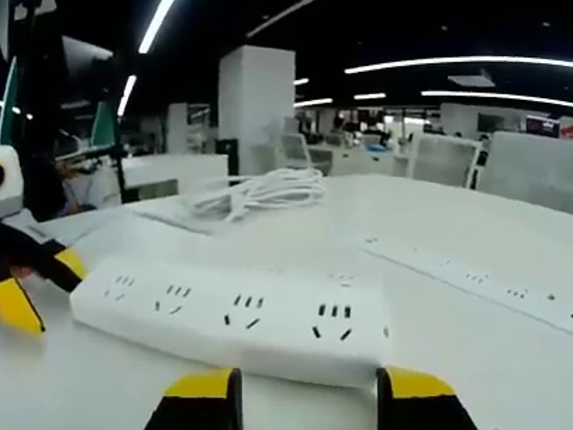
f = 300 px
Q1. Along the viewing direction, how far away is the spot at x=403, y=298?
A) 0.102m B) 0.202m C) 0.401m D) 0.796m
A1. B

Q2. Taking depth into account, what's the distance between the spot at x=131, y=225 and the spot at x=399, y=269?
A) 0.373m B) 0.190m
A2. A

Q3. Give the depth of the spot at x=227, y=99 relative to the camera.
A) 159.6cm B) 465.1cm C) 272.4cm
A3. B

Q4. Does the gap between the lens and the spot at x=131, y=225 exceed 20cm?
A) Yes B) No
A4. A

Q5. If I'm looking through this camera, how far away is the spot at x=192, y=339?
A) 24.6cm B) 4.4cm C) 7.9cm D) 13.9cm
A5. D

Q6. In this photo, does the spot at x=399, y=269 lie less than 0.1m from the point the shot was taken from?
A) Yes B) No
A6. B

